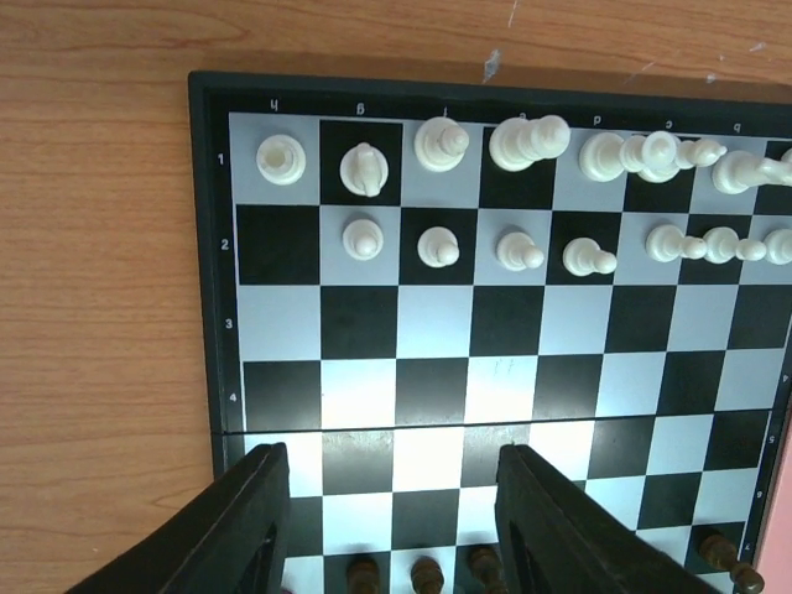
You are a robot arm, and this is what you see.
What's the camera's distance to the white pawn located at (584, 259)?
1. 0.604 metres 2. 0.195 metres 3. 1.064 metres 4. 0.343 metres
2
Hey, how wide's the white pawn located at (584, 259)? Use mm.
14 millimetres
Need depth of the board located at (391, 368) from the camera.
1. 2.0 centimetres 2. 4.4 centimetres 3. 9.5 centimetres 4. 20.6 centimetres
4
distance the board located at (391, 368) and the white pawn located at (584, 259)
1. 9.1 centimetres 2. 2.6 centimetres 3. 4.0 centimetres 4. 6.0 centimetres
1
